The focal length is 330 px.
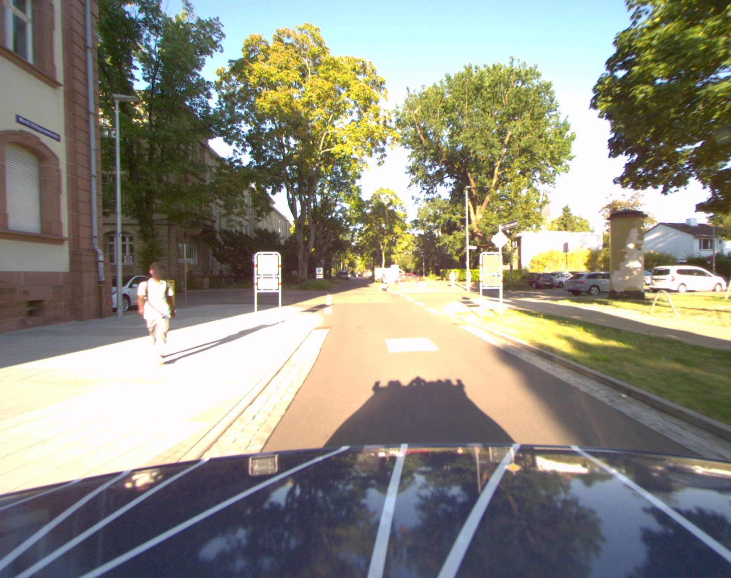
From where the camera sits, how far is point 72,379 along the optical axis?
584 cm

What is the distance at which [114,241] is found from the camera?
11602mm

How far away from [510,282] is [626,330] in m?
21.0

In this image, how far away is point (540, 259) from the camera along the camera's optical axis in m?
33.0

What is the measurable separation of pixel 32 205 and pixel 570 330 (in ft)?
48.6

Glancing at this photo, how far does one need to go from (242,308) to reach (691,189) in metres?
17.4

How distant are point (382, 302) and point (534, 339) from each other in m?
11.3

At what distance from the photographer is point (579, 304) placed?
44.7 feet

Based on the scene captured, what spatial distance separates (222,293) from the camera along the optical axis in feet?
93.7

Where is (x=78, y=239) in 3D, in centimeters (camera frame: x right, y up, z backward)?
(-836, 148, -1091)

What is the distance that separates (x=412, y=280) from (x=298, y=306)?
17.6 meters

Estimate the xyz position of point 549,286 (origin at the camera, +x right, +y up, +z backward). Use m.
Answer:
(16.24, 0.21, -27.16)

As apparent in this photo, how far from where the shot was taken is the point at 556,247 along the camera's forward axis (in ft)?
123

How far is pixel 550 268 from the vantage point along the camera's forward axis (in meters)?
33.4

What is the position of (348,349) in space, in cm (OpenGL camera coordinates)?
(-33, -138, -767)

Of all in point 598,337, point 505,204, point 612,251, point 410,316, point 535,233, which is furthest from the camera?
point 535,233

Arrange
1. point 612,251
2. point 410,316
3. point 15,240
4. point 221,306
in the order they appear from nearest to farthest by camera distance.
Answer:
point 15,240
point 410,316
point 612,251
point 221,306

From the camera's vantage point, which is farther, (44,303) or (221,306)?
(221,306)

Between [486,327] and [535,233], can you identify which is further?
[535,233]

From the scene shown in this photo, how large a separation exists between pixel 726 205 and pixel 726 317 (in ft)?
10.9

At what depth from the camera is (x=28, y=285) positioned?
376 inches

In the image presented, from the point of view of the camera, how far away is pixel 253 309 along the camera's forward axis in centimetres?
1632

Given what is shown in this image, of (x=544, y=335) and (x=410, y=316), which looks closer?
(x=544, y=335)
